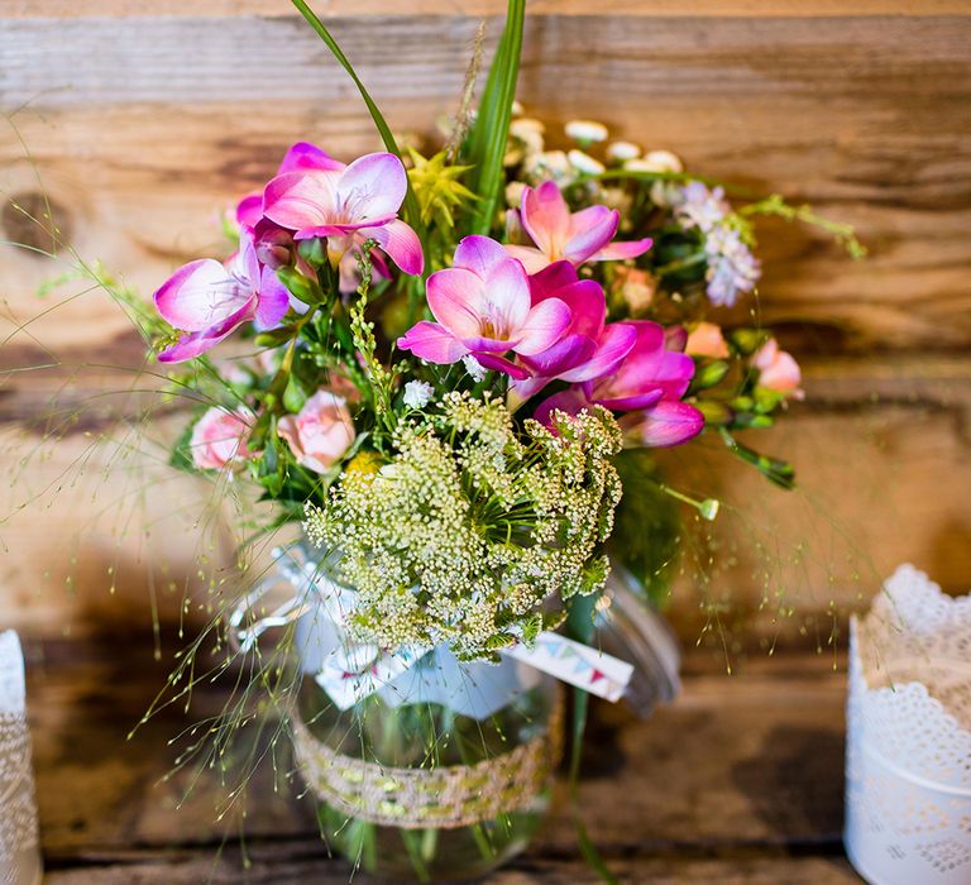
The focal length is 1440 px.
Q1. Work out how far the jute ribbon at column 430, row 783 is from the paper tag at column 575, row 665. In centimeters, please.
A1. approx. 6.9 cm

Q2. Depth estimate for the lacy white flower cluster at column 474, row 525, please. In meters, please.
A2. approx. 0.458 m

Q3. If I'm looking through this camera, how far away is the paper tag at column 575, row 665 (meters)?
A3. approx. 0.536 m

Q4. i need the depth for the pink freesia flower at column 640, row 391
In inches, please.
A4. approx. 19.4 in

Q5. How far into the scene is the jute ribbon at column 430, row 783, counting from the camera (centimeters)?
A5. approx. 52.8 cm

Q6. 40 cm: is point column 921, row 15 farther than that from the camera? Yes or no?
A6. yes

